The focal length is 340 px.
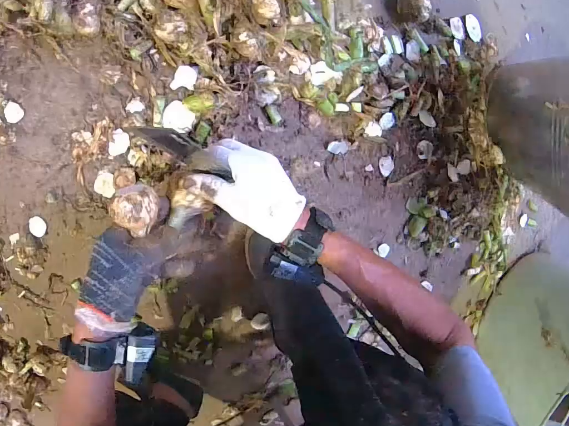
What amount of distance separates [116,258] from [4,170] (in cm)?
36.6

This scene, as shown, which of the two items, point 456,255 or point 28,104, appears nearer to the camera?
point 28,104

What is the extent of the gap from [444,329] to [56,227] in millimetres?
610

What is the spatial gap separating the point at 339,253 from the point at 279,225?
6.9 cm

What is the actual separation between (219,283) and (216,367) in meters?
0.21

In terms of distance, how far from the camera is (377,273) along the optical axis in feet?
1.18

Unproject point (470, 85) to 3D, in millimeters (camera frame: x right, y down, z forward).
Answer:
(375, -246, 562)

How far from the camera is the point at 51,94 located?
43.3 cm

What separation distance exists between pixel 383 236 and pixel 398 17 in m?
0.41

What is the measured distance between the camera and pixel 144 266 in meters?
0.33

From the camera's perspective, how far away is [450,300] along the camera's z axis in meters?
0.74

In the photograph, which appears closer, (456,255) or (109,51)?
(109,51)

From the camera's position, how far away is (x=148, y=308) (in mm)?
586

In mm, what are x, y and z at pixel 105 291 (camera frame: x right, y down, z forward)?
(-174, 78, 297)

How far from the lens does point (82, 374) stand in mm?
289

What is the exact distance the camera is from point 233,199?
0.34 m

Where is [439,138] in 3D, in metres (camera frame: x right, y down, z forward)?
(0.294, -0.139, 0.582)

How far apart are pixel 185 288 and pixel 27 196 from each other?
33.4 cm

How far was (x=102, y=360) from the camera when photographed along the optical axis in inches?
11.99

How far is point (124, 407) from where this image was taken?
20.87 inches
